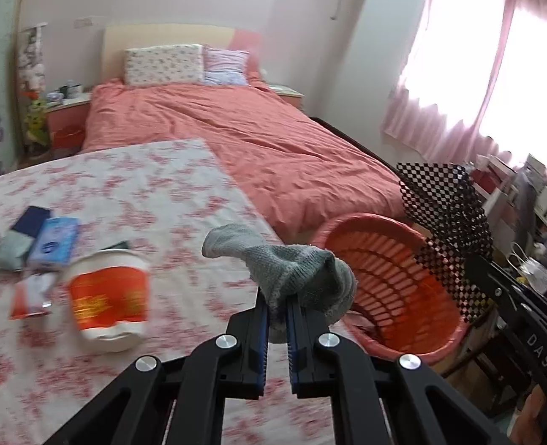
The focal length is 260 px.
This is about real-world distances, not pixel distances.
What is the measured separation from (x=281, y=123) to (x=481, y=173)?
1482 millimetres

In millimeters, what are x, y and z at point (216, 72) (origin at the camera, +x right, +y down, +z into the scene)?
(-500, -1316, 1975)

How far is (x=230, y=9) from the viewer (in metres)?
1.827

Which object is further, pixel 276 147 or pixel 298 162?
pixel 276 147

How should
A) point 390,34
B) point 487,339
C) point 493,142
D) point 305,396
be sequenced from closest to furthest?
point 305,396, point 487,339, point 493,142, point 390,34

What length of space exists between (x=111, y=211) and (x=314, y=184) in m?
0.768

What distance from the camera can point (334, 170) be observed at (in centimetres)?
110.2

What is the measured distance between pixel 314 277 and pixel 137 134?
1213 mm

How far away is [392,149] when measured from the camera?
8.115 ft

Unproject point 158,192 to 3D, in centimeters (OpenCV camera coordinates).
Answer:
(-16.8, -4.4, 35.4)

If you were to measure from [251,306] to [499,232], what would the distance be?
189.5 centimetres

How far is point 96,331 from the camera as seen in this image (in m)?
0.157

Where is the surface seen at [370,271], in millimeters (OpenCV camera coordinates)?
(198, 99, 503)

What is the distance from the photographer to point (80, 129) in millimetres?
1510

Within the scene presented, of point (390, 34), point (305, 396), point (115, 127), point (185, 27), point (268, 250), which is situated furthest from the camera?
point (390, 34)

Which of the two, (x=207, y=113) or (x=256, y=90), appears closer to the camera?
(x=207, y=113)

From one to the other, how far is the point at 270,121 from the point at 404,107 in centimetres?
156.0

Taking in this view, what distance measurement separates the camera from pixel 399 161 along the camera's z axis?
2.435m

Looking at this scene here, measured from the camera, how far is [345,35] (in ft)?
8.282

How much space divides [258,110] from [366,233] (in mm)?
1442

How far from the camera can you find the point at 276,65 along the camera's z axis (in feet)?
8.150

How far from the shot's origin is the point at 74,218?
251mm

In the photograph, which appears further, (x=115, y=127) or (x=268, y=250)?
(x=115, y=127)
